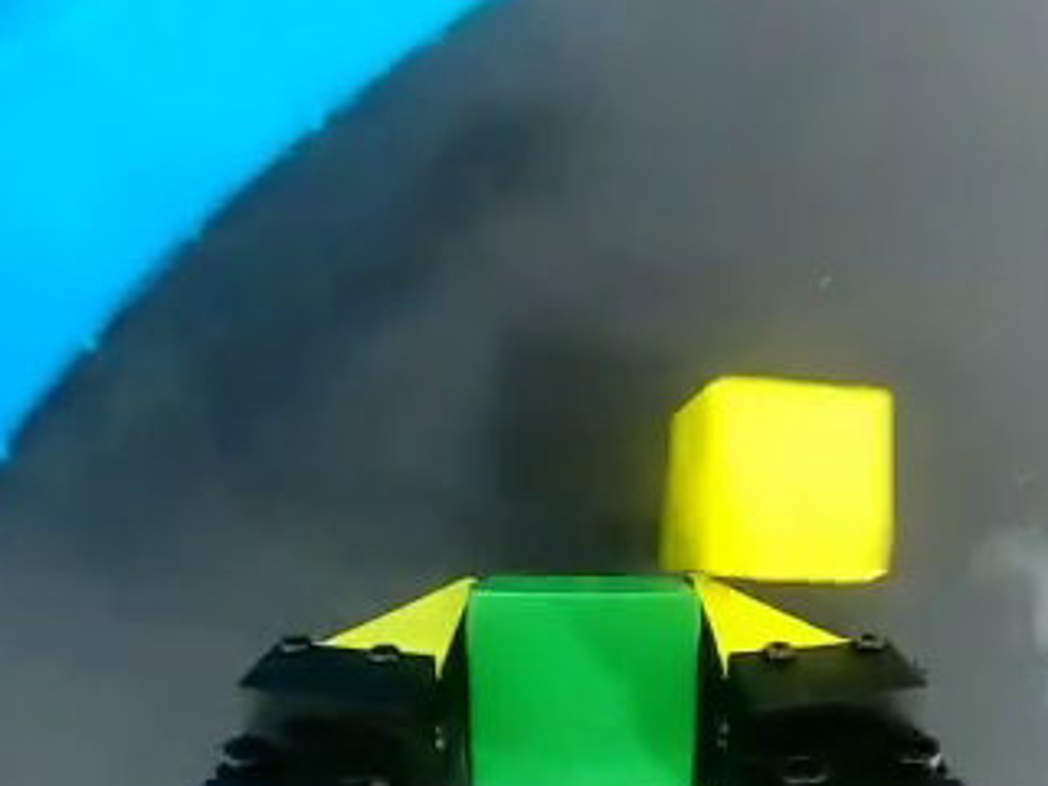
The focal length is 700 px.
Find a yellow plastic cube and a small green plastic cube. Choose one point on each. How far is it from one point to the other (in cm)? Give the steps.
Yellow plastic cube: at (777, 483), depth ≈ 9.7 cm
Small green plastic cube: at (581, 699), depth ≈ 8.2 cm
Offset across the image ≈ 3.8 cm
Depth offset = 9.7 − 8.2 = 1.5 cm
Total distance = √(offset across the image² + depth offset²) = √(3.8² + 1.5²) = 4.1 cm
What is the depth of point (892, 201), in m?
0.146
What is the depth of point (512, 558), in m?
0.118
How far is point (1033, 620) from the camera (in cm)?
12.1
